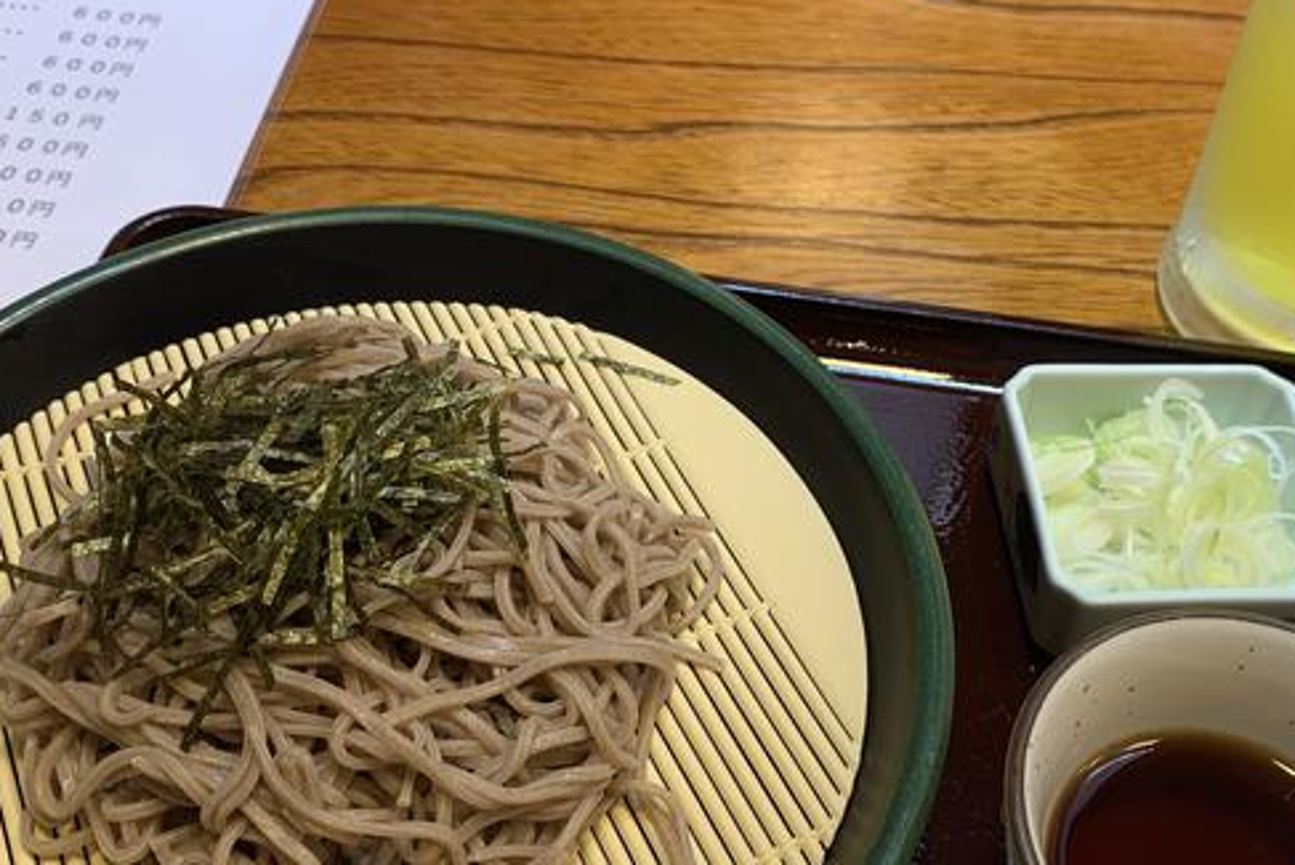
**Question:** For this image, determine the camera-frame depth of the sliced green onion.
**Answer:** Around 41.0 cm.

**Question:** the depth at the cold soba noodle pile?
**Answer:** Around 36.7 cm.

